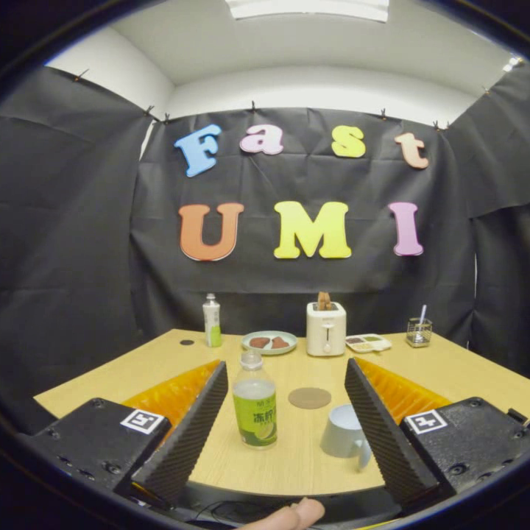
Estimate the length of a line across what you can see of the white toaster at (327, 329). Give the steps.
Real size: about 12.1 cm
Endpoints: (306, 329), (345, 329)
Apparent size = 345 - 306 = 39 px
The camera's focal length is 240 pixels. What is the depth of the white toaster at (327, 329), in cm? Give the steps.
Depth = focal length * real size / apparent size = 240 * 12.1 / 39 = 74.5 cm
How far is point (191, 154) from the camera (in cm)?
102.7
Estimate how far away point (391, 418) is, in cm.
7.4
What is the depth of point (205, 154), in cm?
103.6
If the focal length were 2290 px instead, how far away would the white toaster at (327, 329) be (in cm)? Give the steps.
Depth = focal length * real size / apparent size = 2290 * 12.1 / 39 = 710.5 cm
